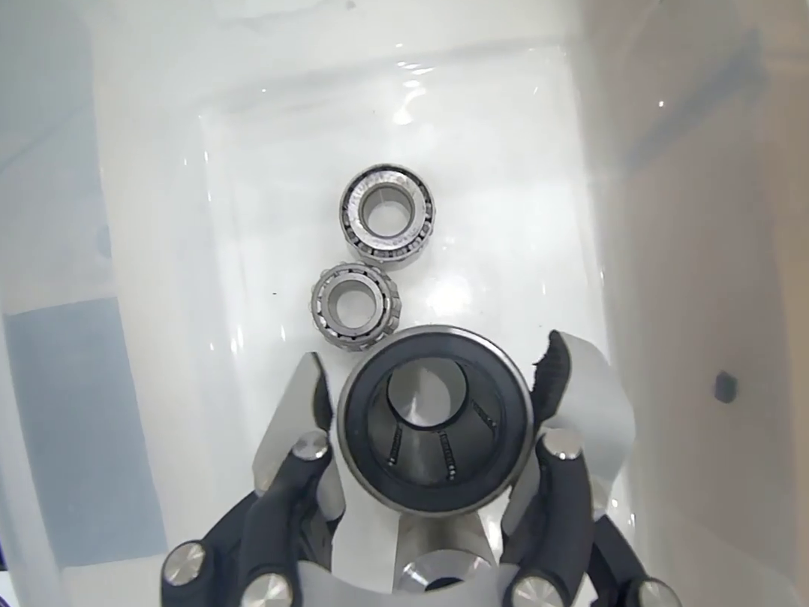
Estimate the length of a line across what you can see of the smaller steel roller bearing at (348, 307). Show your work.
Actual size ≈ 3.6 cm
Edge pixels: (315, 322), (396, 287)
Size in the image = sqrt((396 - 315)^2 + (322 - 287)^2) = 88 px
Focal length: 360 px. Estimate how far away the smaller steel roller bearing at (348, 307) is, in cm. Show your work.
Distance = focal length * actual size / size in the image = 360 * 3.6 / 88 = 14.7 cm
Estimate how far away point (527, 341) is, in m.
0.157
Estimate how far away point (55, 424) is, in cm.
16.3
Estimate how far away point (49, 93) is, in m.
0.132
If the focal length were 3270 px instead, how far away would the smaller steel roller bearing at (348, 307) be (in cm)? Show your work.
Distance = focal length * actual size / size in the image = 3270 * 3.6 / 88 = 133.8 cm
